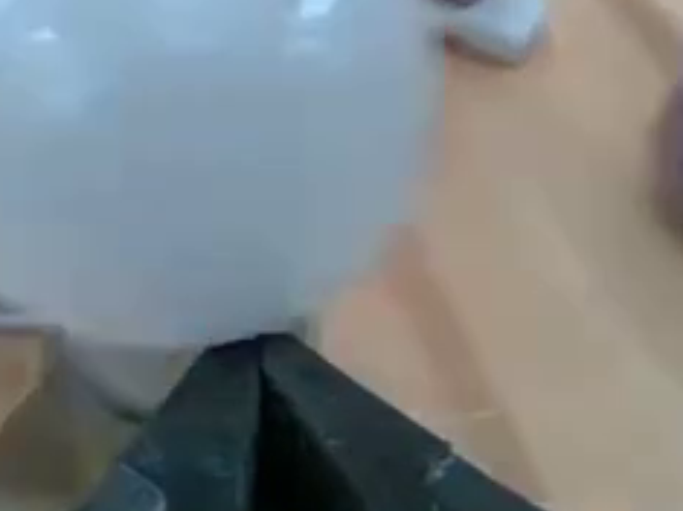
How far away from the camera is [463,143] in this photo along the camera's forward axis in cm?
26.9

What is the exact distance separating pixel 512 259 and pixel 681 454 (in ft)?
0.189

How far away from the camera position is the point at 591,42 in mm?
304

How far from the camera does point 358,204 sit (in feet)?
0.369

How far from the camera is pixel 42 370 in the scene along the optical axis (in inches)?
8.40

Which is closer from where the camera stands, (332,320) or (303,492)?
(303,492)

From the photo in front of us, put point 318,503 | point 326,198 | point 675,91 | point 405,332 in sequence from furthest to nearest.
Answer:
1. point 675,91
2. point 405,332
3. point 326,198
4. point 318,503

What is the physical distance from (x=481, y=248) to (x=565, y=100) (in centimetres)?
6.9

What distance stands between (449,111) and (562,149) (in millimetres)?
32

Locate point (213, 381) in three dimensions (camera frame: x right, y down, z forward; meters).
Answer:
(-0.013, 0.012, 0.092)

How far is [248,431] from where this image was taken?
8.2 centimetres

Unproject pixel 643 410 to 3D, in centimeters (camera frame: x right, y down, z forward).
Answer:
(6.0, 3.2, 20.8)

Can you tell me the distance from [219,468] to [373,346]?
0.141 m

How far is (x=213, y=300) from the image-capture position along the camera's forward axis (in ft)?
0.353

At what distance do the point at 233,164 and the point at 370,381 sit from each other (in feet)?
0.367

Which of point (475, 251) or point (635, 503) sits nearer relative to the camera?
point (635, 503)

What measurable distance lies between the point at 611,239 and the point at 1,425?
0.151 metres

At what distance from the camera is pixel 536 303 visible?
22.7cm

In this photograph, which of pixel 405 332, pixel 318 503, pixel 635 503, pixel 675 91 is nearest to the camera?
pixel 318 503

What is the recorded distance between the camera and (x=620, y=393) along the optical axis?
21.1 centimetres

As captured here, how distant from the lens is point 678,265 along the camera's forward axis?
240 mm

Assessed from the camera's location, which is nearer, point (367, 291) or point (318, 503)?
point (318, 503)

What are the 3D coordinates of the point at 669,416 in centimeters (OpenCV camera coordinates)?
(6.5, 3.2, 20.8)
